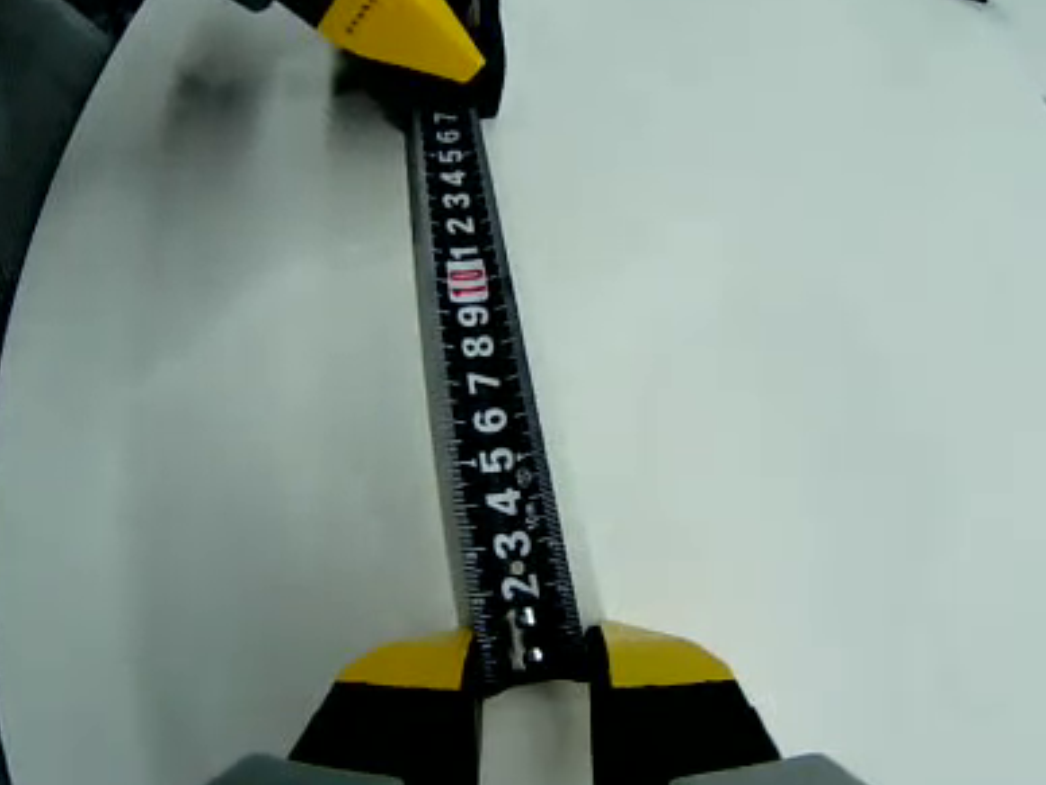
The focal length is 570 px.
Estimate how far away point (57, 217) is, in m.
0.190
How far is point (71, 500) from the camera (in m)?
0.139
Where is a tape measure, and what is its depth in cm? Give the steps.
Position in the image: (491, 468)
Edges: (433, 408), (529, 389)
Apparent span = √((529 - 433)² + (408 - 389)²) = 98 px
True span ≈ 2.3 cm
Depth = focal length × true span / apparent span = 570 × 2.3 / 98 = 13.4 cm
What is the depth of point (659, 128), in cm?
19.2
